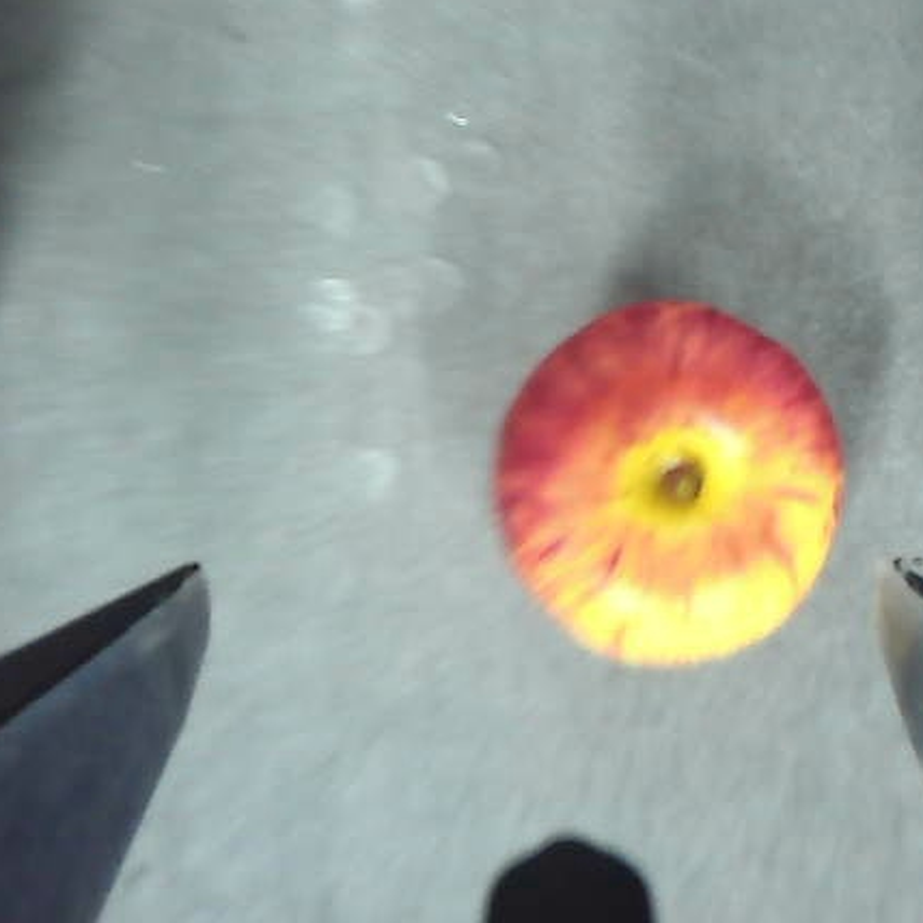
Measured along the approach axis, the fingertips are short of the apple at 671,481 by 5.3 centimeters.
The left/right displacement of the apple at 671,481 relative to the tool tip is 2.2 centimeters to the right.
